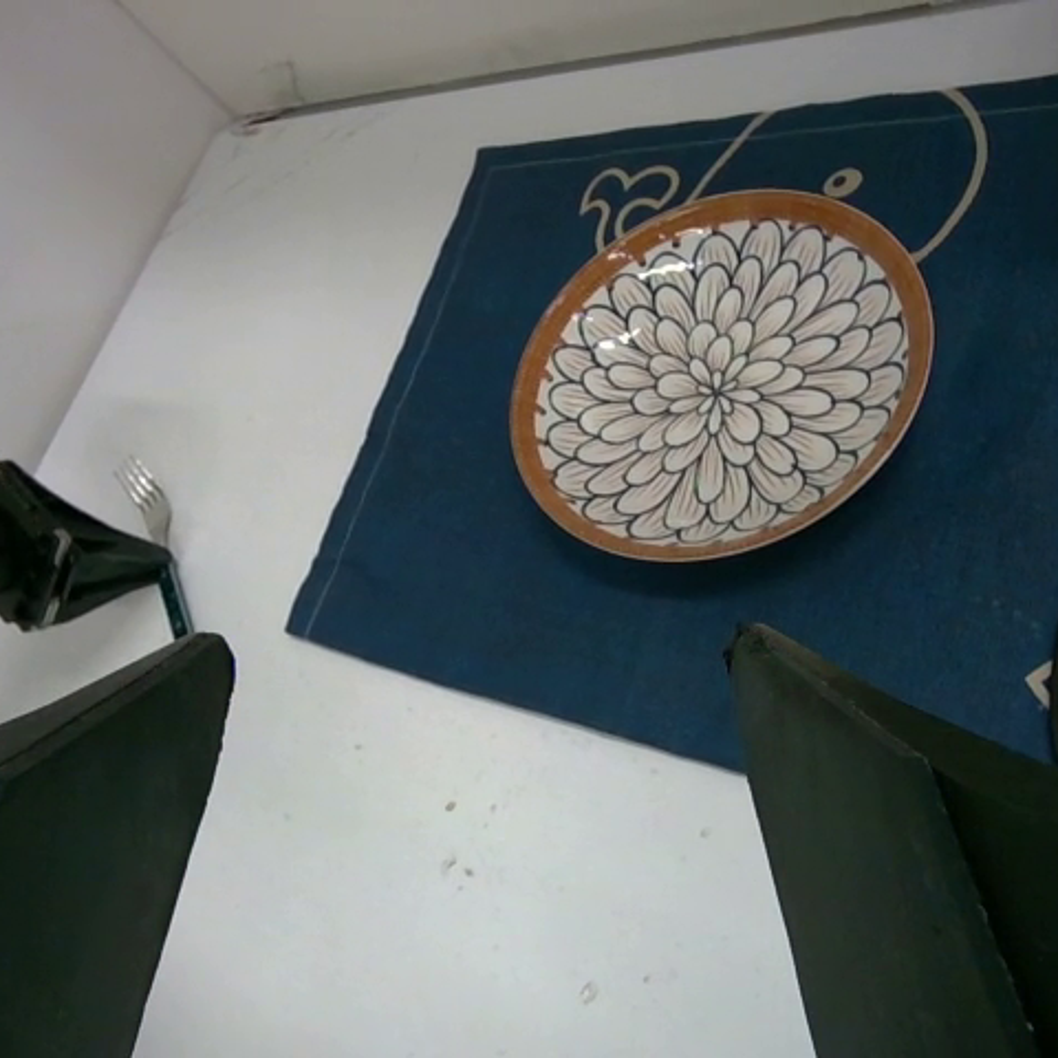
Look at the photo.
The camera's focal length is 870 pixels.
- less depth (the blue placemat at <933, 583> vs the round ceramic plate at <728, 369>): the blue placemat
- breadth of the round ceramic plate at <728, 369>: 8 in
